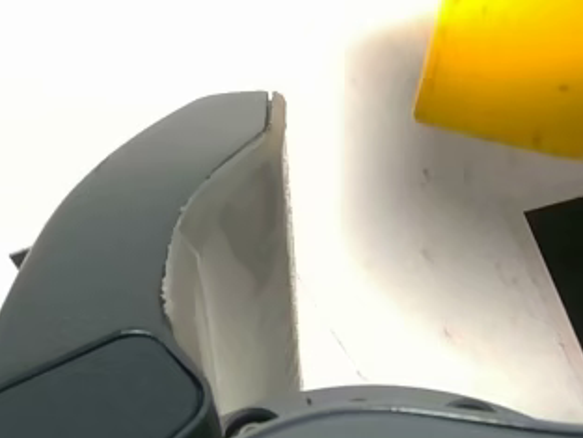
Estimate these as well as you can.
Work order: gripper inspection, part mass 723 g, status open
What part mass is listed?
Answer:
The listed part mass is 723 g.
So how far away from us is the spot located at (531, 30) in this picture?
Answer:
14.9 cm.
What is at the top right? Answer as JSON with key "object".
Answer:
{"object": "smooth yellow object, partly out of view"}
Is distance camera to point (515, 323) smaller than 12 cm?
Answer:
No.
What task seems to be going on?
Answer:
Possibly reaching for an object
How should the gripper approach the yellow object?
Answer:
Open the jaws and align first
